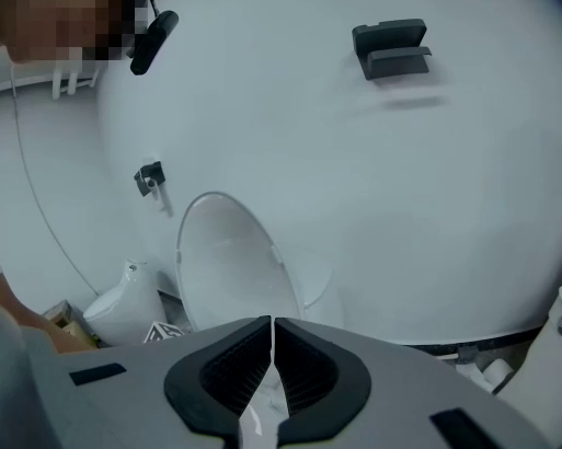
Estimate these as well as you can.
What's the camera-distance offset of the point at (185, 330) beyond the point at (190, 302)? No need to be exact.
57 cm
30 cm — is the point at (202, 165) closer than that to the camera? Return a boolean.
false
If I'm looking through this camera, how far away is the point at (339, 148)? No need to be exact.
41 cm
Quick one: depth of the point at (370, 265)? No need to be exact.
48 cm
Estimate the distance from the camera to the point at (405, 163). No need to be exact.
35 cm
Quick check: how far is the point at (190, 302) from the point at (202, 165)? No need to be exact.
52 cm
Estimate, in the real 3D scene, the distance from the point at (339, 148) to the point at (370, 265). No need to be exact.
36 cm
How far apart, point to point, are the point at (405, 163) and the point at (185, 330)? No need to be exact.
154 cm
